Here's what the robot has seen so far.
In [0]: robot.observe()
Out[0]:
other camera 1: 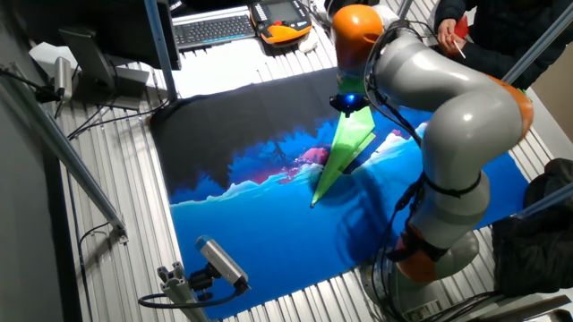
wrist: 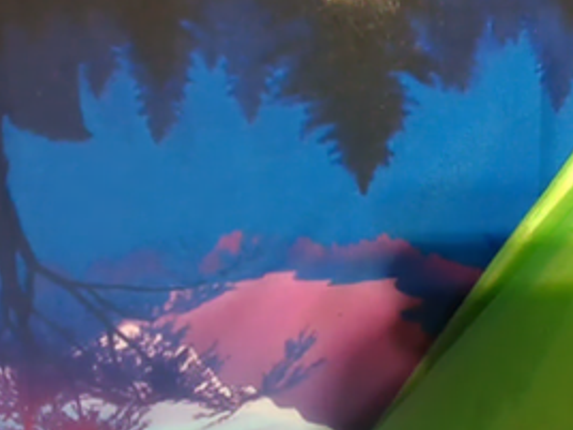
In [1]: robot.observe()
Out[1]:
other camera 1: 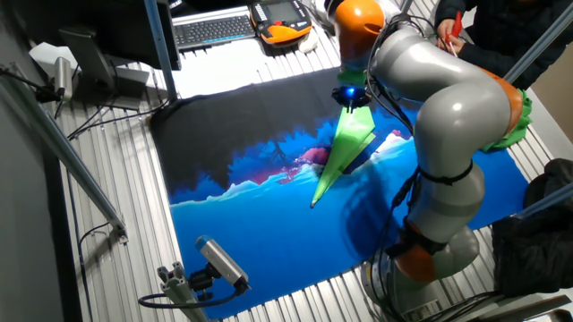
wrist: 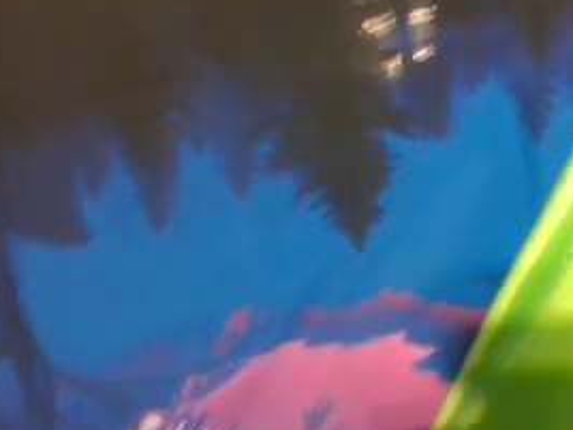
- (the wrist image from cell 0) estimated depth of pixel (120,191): 43 cm
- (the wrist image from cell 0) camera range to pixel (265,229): 42 cm
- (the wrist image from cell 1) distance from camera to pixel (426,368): 42 cm
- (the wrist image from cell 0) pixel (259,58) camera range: 41 cm
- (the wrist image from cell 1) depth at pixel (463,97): 41 cm
